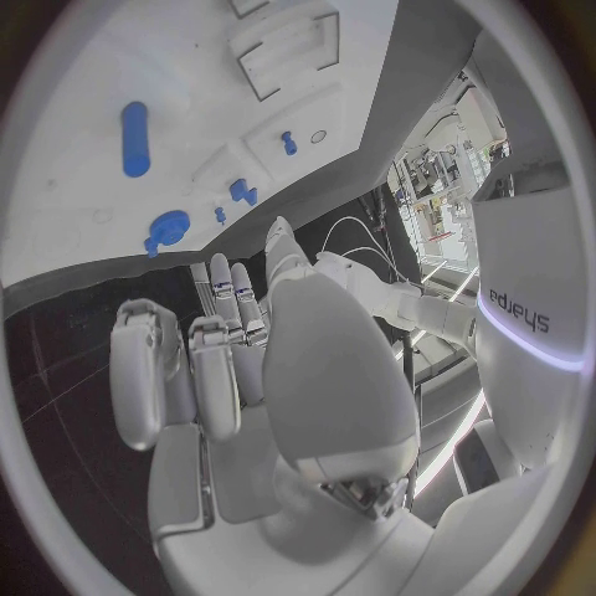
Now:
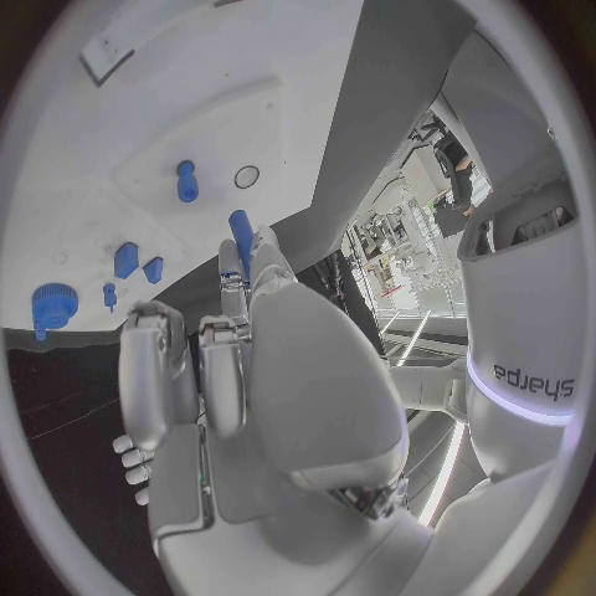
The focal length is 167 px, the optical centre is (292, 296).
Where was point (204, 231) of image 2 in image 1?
[286, 170]
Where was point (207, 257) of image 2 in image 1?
[282, 187]
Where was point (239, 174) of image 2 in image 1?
[314, 136]
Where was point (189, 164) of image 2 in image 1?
[288, 133]
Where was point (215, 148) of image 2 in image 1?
[303, 124]
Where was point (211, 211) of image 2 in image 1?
[294, 157]
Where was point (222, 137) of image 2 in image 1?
[308, 118]
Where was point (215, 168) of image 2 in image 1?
[301, 134]
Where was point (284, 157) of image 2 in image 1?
[342, 123]
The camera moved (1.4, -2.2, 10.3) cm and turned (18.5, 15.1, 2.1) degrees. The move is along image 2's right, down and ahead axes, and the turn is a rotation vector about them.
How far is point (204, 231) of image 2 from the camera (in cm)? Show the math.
In image 1: (286, 170)
Lens distortion: too large to triangulate
Estimated depth ≈ 16.1 cm
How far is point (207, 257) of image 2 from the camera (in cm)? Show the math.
In image 1: (282, 187)
Lens distortion: too large to triangulate
Estimated depth ≈ 21.6 cm
